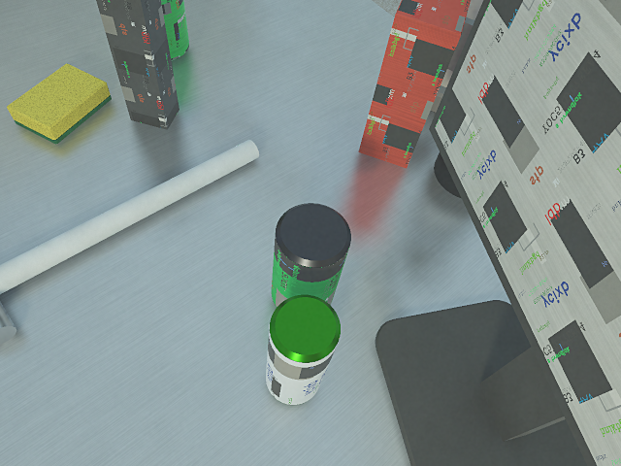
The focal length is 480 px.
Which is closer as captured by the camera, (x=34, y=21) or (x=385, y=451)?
(x=385, y=451)

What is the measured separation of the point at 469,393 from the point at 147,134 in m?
0.48

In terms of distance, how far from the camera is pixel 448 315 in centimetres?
50.7

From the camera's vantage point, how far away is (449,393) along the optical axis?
1.514 ft

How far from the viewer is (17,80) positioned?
64.0 centimetres

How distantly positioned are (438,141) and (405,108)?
10.0 cm

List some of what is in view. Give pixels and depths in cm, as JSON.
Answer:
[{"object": "can", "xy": [300, 348], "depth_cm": 34.4}, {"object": "hammer", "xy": [44, 257], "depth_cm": 48.4}, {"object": "box", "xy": [411, 76], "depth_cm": 51.4}, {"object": "sponge", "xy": [60, 103], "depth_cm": 58.8}]

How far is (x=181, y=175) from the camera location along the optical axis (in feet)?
1.81

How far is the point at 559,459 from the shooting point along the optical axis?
0.44 m

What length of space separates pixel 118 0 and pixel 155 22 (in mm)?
43

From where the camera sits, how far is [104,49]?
68.9cm

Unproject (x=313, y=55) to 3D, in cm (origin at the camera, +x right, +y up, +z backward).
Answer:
(0.6, 26.9, -73.1)

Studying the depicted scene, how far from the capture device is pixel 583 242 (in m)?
0.30

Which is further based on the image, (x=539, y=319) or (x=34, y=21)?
(x=34, y=21)

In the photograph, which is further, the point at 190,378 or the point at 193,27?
the point at 193,27

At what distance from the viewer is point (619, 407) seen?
286 millimetres

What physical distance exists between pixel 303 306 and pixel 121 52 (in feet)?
1.19

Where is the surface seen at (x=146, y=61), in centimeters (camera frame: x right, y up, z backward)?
(-17.9, 18.7, -53.5)
